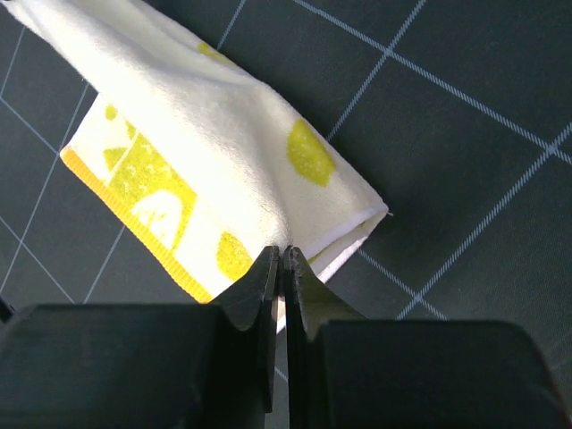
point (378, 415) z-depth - 2.9 centimetres
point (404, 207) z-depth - 21.2 centimetres
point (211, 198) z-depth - 17.1 centimetres
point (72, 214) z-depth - 32.7 centimetres
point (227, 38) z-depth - 25.1 centimetres
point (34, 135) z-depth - 34.1 centimetres
